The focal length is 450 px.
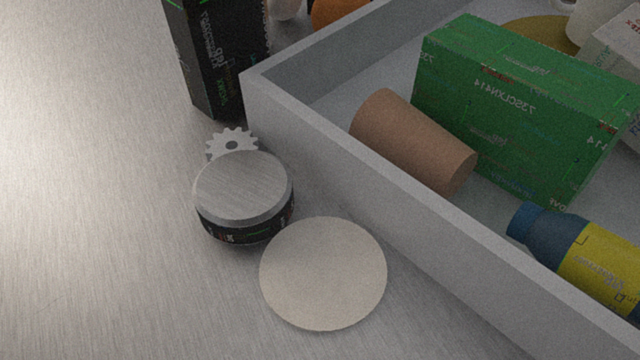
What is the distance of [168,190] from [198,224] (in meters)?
0.053

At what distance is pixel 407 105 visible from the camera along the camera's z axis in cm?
39.4

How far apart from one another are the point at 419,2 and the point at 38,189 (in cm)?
45.7

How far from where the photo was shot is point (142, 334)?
0.330 meters

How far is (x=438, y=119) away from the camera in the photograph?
1.371 feet

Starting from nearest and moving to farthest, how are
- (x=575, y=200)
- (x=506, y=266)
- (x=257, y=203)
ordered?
(x=506, y=266), (x=257, y=203), (x=575, y=200)

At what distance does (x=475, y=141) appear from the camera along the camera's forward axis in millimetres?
399

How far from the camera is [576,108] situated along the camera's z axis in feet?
1.045

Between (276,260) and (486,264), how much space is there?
161 millimetres

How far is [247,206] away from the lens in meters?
0.361

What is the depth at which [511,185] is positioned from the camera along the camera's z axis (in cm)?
39.5

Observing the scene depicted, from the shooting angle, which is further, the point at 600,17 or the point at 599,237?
the point at 600,17

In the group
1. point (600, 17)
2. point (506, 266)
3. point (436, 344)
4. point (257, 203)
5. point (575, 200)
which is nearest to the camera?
point (506, 266)

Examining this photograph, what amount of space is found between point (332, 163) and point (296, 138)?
46 millimetres

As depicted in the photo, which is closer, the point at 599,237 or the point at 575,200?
the point at 599,237

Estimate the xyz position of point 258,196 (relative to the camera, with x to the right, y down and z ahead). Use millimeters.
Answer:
(-51, 14, 367)

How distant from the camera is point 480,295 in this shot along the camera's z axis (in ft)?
1.049

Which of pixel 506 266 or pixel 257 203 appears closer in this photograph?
pixel 506 266

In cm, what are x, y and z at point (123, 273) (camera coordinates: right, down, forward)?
(-16.0, 7.6, 36.2)

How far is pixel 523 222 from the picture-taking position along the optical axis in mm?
312

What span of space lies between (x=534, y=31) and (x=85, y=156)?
0.536 m

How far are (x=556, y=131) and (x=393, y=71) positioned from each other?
228 mm

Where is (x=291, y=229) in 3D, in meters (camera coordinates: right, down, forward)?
(-0.025, 0.043, 0.382)
